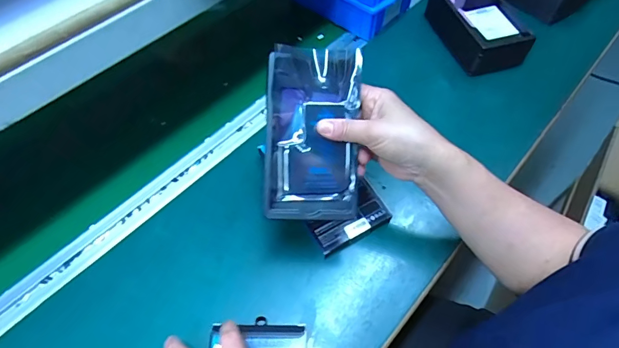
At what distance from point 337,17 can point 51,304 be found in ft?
1.849

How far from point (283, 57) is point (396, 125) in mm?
126

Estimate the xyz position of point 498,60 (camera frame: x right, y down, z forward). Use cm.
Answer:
(27.9, -16.8, 56.9)

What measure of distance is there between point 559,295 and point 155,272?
0.393 metres

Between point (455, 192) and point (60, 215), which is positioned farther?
point (60, 215)

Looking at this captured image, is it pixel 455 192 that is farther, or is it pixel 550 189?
pixel 550 189

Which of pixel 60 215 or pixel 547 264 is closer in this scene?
pixel 547 264

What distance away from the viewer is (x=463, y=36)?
593mm

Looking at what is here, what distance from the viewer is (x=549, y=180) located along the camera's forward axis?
4.208ft

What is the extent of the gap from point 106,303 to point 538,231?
1.487 feet

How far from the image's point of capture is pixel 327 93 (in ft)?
1.258

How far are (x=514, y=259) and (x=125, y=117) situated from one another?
1.763 ft

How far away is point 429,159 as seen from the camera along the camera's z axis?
35.5 cm

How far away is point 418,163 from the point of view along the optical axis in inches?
14.16

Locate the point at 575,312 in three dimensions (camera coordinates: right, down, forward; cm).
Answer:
(17.0, 8.9, 24.7)

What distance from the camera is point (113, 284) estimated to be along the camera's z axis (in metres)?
0.434

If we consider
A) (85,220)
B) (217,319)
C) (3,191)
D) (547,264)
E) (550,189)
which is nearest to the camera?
(547,264)

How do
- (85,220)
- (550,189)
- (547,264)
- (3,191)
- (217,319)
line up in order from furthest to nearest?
(550,189)
(85,220)
(3,191)
(217,319)
(547,264)

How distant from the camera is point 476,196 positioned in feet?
1.197

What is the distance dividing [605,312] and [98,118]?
60.3 centimetres

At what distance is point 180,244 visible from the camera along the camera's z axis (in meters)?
0.458

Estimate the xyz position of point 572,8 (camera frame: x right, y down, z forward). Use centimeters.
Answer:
(43.3, -27.3, 63.5)

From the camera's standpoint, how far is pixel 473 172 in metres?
0.361
